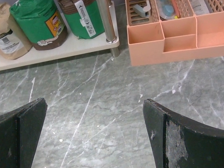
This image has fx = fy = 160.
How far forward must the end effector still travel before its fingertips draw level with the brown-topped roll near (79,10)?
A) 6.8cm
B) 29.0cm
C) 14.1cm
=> B
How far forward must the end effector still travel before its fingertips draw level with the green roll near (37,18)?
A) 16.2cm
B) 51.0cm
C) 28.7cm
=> C
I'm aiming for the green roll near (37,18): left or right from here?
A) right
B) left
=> B
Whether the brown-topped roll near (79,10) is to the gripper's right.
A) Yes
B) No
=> B
